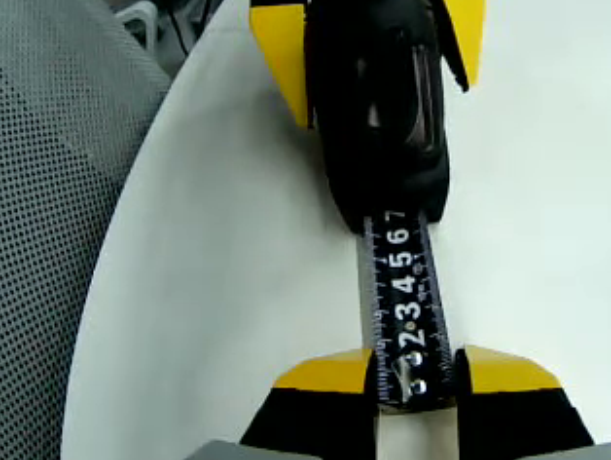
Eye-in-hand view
Input: The blade at (401, 332) or the spot at pixel (563, 164): which one is farther away from the camera?
Output: The spot at pixel (563, 164).
Input: Please estimate how far the spot at pixel (446, 12) lies from the blade at (401, 332). (in cm)
Output: ~12 cm.
Input: Would you say the spot at pixel (63, 236) is behind the tape at (380, 98), depth-wise, from the camera's view? Reply YES or NO.
Output: YES.
Input: From the camera's viewpoint, is the spot at pixel (164, 98) closer in than the spot at pixel (446, 12)? Reply YES or NO.
Output: NO.
